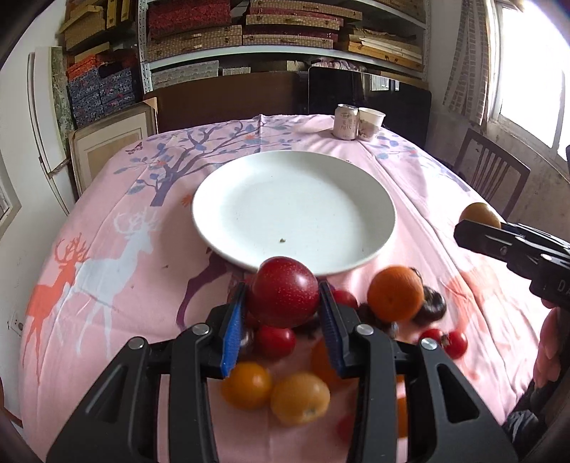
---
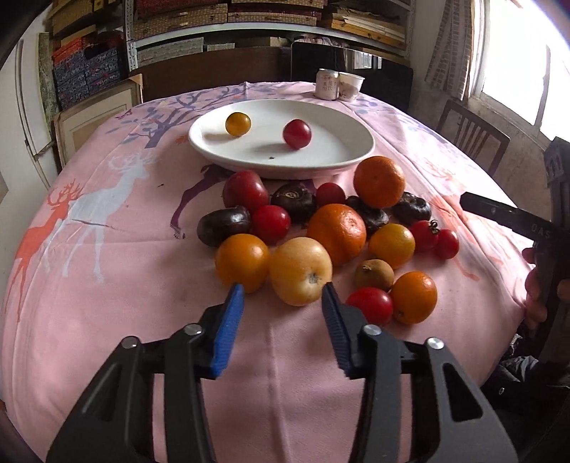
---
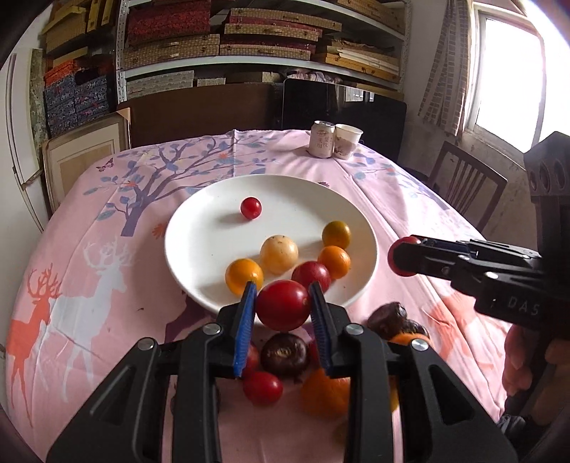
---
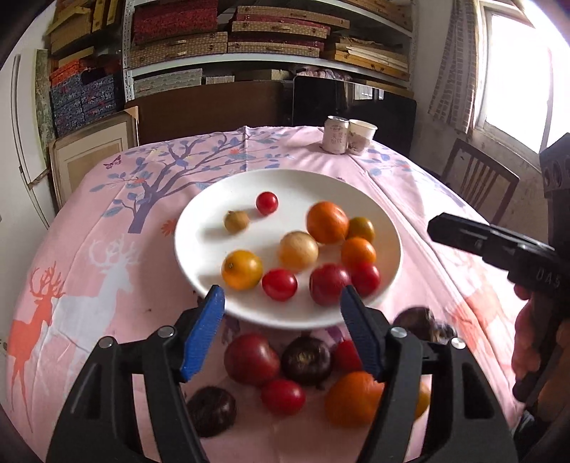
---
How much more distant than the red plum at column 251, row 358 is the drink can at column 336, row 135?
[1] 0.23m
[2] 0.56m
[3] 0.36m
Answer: 3
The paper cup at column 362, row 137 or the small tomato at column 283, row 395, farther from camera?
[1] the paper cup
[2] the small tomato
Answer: 1
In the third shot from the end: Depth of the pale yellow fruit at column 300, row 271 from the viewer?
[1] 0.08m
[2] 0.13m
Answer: 2
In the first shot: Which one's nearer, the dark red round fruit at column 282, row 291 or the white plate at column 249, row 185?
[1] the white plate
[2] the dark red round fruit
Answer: 2
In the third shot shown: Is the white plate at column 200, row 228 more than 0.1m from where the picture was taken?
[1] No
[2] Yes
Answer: 2
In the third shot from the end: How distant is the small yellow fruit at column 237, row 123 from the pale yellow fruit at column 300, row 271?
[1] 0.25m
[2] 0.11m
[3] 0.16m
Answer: 1
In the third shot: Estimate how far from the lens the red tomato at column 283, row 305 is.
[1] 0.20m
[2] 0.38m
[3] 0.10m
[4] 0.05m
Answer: 3
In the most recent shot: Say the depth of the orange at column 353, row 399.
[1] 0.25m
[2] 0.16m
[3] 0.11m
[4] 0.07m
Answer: 3
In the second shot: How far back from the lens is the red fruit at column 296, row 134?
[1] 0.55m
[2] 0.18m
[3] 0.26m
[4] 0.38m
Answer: 3
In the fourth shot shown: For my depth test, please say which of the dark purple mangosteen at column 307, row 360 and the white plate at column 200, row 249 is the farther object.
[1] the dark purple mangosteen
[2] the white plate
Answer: 2
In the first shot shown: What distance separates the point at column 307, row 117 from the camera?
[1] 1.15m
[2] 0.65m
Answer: 2
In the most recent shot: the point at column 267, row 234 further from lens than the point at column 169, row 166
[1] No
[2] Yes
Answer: 1
